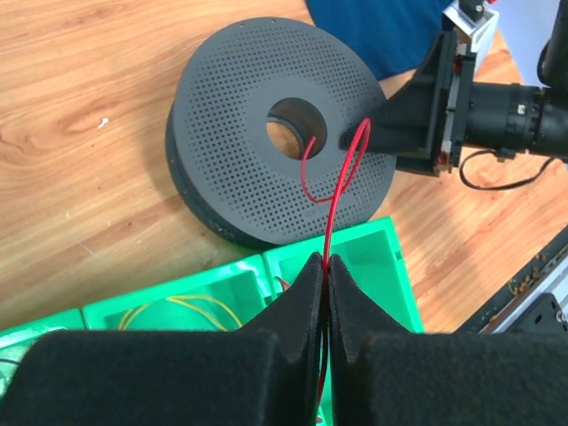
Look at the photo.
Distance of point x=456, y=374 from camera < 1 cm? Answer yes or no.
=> No
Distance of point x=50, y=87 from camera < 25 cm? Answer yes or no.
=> No
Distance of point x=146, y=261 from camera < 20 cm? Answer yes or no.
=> No
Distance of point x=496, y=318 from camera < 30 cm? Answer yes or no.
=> No
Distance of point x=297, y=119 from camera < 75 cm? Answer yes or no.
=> Yes
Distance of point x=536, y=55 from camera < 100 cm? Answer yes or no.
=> Yes
